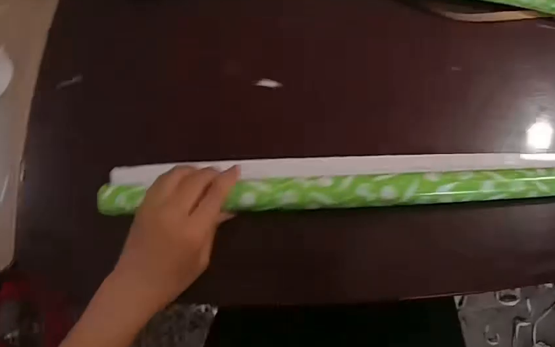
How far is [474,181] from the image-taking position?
0.333 meters

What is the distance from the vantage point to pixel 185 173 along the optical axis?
0.334 m

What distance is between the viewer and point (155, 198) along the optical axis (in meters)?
0.324

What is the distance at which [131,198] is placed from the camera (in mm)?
354

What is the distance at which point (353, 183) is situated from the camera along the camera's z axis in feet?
1.117

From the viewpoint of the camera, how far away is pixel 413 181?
340mm

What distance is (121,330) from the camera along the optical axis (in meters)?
0.294

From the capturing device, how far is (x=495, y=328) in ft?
3.328

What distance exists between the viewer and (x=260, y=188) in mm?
341
